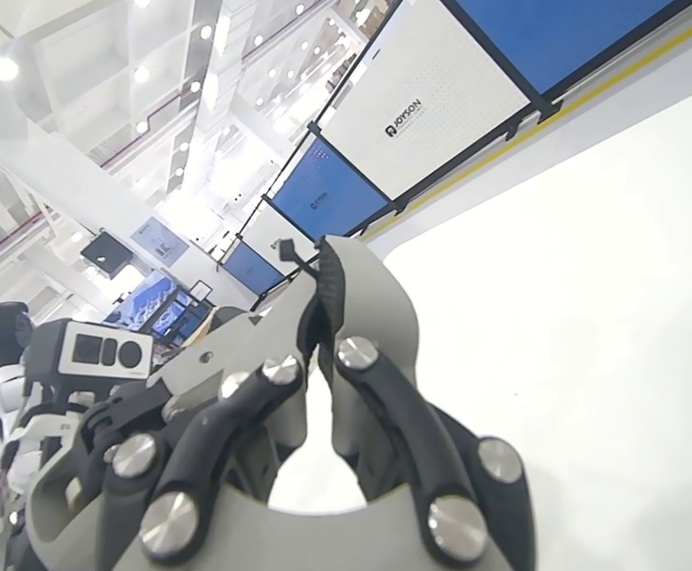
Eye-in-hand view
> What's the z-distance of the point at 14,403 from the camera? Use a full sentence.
The point at 14,403 is at a depth of 126.2 cm.
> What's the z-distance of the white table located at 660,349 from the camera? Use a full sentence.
The white table located at 660,349 is at a depth of 22.4 cm.
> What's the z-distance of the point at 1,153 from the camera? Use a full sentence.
The point at 1,153 is at a depth of 425.3 cm.
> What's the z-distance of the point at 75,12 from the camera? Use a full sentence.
The point at 75,12 is at a depth of 452.2 cm.
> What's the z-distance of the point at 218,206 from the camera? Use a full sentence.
The point at 218,206 is at a depth of 705.9 cm.
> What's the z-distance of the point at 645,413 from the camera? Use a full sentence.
The point at 645,413 is at a depth of 20.8 cm.
